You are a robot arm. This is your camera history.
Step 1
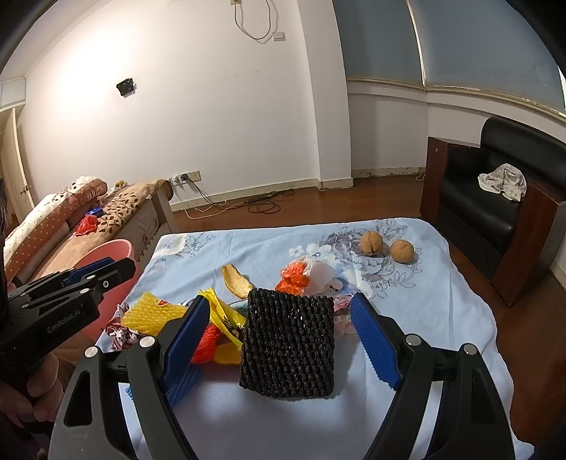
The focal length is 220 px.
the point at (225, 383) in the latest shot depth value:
0.2 m
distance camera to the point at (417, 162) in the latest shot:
1.9 m
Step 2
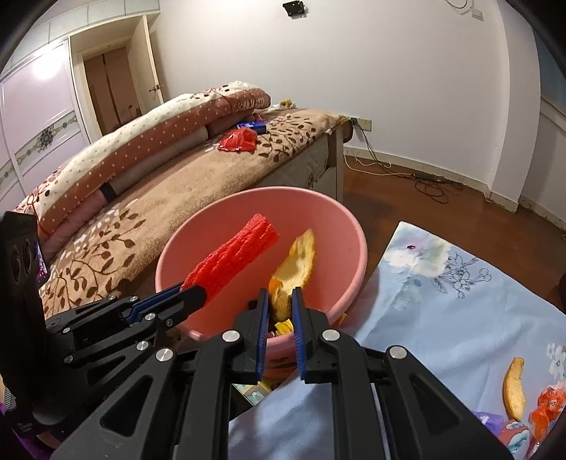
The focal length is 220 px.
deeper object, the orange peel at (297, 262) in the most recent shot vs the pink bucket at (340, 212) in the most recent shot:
the pink bucket
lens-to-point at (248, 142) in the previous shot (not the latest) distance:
1.6 m
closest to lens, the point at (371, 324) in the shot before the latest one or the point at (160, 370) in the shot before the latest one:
the point at (160, 370) in the shot before the latest one
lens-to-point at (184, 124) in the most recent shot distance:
0.5 m
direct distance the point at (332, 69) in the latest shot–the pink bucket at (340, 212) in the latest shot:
1.5 m
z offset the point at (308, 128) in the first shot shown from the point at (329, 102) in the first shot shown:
0.2 m
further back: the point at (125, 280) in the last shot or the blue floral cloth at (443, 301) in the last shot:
the point at (125, 280) in the last shot
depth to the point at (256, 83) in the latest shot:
1.5 m
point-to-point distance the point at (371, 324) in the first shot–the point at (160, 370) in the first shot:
0.1 m
